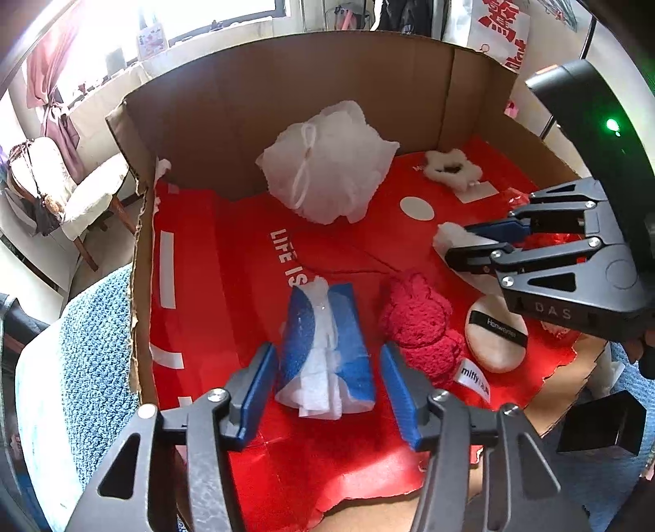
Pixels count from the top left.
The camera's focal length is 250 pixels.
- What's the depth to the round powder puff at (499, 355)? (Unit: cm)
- About 12.5 centimetres.
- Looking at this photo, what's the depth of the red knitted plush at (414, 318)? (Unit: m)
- About 0.121 metres.
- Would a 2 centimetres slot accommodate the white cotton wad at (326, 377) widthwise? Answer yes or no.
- No.
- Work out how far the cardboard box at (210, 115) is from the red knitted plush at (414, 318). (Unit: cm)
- About 18.8 centimetres.
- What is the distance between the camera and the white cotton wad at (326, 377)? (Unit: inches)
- About 4.6 inches.
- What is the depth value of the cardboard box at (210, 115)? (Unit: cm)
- About 13.4 centimetres.
